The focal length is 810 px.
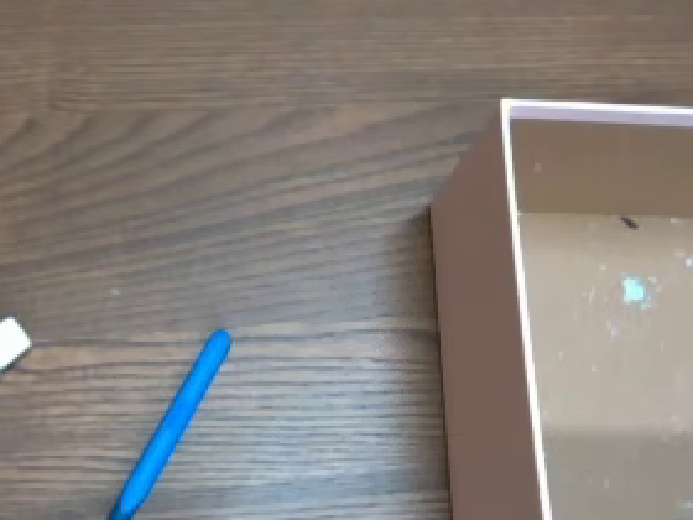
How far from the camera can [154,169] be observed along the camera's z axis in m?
0.405

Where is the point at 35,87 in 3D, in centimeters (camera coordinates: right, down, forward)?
(-16.4, -9.1, 41.0)

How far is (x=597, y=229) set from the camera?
436 millimetres

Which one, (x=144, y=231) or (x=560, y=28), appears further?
(x=560, y=28)

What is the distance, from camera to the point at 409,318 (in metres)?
0.401

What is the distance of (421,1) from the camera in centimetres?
47.2

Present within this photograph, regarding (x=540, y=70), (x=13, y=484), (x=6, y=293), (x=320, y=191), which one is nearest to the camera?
(x=13, y=484)

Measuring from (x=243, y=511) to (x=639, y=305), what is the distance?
224 millimetres

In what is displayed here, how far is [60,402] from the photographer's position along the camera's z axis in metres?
0.355

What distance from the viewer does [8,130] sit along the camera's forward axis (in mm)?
398

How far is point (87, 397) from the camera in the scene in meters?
0.358

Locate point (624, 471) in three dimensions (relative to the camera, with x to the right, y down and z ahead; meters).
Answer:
(0.129, 0.100, 0.393)

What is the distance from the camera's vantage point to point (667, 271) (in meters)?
0.435

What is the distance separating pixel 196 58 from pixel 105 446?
0.212 m

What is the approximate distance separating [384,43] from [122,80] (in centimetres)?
14.8

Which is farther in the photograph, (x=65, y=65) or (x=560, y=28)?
(x=560, y=28)

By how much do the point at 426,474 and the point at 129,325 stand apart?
0.507 ft

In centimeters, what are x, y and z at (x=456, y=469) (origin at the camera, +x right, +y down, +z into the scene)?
(4.8, 9.3, 36.3)

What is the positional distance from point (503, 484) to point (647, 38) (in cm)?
30.2

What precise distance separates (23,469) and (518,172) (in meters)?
0.262

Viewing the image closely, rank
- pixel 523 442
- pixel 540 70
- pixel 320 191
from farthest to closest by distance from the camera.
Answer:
1. pixel 540 70
2. pixel 320 191
3. pixel 523 442

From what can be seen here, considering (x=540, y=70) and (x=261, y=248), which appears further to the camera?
(x=540, y=70)

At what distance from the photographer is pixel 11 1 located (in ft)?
1.399
